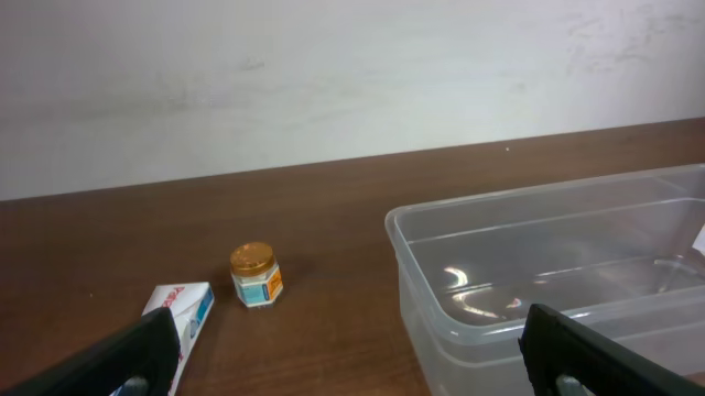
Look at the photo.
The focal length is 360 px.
Toward the tub seen at 468,358, the small gold-lidded jar must move in the image in this vertical direction: down.
If the tub seen at 468,358 were picked up and set down at the small gold-lidded jar, it would have traveled across the image to the left.
versus the small gold-lidded jar, the tub seen at 468,358 in camera depth: closer
